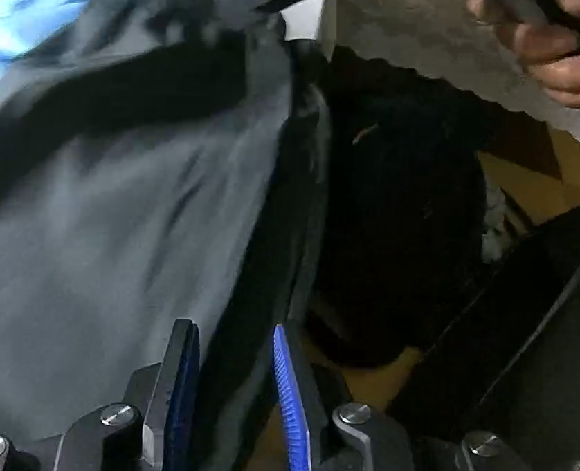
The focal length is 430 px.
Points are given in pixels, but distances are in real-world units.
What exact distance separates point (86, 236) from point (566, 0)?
0.726ft

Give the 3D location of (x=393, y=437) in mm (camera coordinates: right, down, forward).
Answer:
(20, 38, 72)

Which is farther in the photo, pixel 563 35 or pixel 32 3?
pixel 32 3

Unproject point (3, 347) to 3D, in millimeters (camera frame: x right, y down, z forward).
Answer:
(-111, 46, 137)

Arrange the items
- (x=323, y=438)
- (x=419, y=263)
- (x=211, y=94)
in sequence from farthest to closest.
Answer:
(x=419, y=263)
(x=211, y=94)
(x=323, y=438)

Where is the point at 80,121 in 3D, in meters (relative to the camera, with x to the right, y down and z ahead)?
(-0.095, -0.052, 0.174)

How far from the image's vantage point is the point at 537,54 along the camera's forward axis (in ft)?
0.515

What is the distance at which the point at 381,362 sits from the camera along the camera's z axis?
1.935ft

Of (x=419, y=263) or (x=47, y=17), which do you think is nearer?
(x=47, y=17)

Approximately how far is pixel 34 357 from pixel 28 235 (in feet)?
0.179

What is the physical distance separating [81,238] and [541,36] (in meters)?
0.219

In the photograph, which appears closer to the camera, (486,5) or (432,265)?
(486,5)

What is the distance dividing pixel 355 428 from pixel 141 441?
4.2 cm

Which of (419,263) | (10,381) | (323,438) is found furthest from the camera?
(419,263)

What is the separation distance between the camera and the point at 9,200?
0.163 m

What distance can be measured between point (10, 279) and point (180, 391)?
0.112 meters

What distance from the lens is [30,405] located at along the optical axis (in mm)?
129

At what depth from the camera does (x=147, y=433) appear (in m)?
0.072

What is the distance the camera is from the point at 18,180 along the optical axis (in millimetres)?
165

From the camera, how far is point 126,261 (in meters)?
0.160

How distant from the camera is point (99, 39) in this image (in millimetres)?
184

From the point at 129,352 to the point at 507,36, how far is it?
20.8 centimetres

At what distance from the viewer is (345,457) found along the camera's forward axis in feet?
0.236
